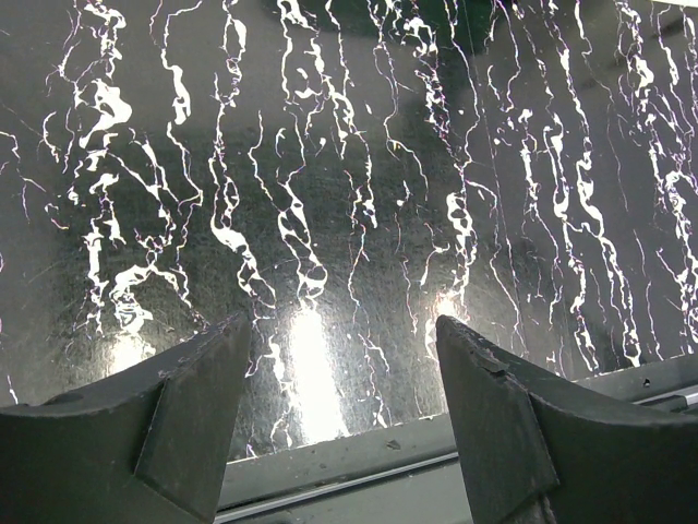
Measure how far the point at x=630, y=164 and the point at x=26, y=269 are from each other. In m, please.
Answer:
about 0.612 metres
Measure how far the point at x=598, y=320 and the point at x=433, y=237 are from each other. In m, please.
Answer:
about 0.208 metres
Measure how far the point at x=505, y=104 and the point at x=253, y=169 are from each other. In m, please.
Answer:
about 0.282 metres
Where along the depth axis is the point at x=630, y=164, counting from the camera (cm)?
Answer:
about 49.9 centimetres
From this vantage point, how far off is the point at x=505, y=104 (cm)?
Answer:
about 45.6 centimetres
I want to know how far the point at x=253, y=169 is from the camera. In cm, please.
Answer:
about 36.4 centimetres
